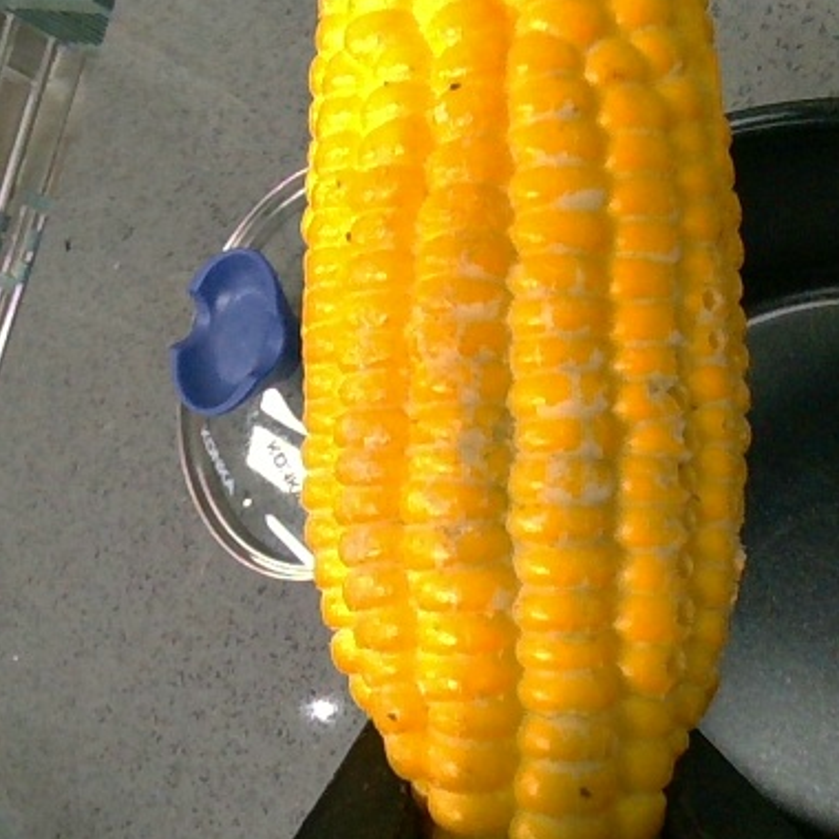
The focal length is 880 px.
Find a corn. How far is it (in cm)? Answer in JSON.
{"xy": [526, 400], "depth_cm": 7.5}
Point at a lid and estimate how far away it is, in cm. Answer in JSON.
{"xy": [241, 466], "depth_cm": 37.5}
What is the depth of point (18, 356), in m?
0.529
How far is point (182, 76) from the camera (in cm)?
44.9
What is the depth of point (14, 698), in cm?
48.6
